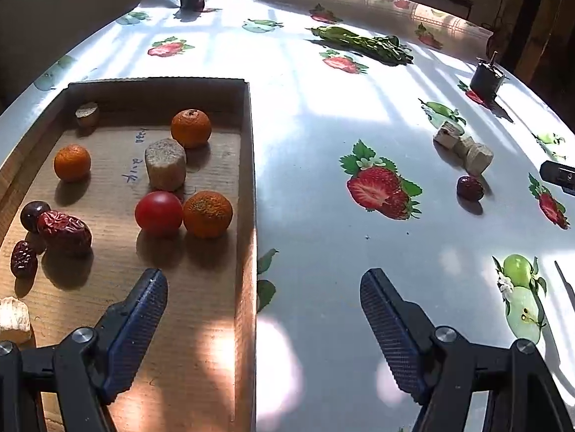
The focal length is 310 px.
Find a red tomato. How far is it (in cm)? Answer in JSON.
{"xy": [159, 212], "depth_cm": 18.3}
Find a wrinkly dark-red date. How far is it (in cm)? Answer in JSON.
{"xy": [24, 257], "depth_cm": 15.6}
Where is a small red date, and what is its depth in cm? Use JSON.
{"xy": [66, 232], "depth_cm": 16.3}
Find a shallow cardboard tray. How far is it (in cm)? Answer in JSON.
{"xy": [184, 411], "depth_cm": 12.6}
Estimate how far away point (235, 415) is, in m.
0.13
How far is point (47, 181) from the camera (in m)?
0.22
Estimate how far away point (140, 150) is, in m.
0.25
